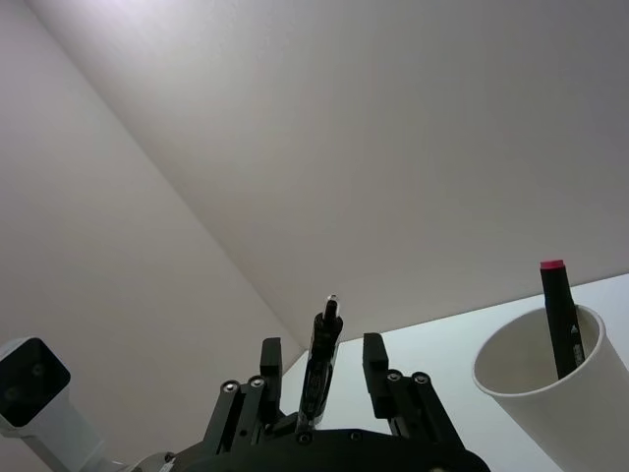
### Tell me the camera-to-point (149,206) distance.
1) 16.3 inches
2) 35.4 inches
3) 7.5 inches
2

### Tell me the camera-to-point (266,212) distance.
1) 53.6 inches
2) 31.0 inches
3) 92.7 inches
2

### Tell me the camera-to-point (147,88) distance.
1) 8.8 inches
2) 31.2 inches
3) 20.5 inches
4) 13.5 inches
2

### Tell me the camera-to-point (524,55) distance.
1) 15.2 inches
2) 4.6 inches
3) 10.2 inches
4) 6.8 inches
1

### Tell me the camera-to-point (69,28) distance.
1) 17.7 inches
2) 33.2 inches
2

